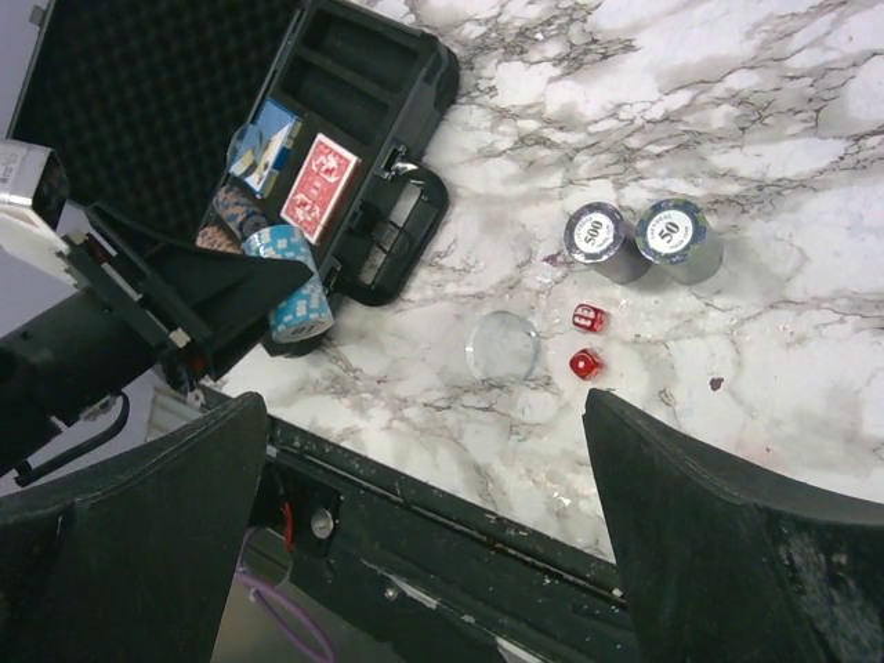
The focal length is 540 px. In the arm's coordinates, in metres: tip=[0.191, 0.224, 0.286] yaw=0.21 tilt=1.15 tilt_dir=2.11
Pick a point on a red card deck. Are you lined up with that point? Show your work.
Red card deck: at (321, 187)
Going straight down, the gripper lands at: (676, 419)
Gap right in the image ≈ -0.282 m
Gap up in the image ≈ 0.224 m
Image right, in the arm's axes = (cos(yaw), sin(yaw)) = (cos(0.21), sin(0.21)) = (0.978, 0.208)
Image up, in the arm's axes = (-sin(yaw), cos(yaw)) = (-0.208, 0.978)
Move = gap right × image right + gap up × image up = -0.282 × (0.978, 0.208) + 0.224 × (-0.208, 0.978) = (-0.322, 0.160) m
Goal = tip + move = (0.191, 0.224) + (-0.322, 0.160) = (-0.131, 0.384) m
Distance to move = √((-0.322)² + 0.160²) = 0.360 m
Lined up (within 0.02 m)? 0.360 ≥ 0.02, so no
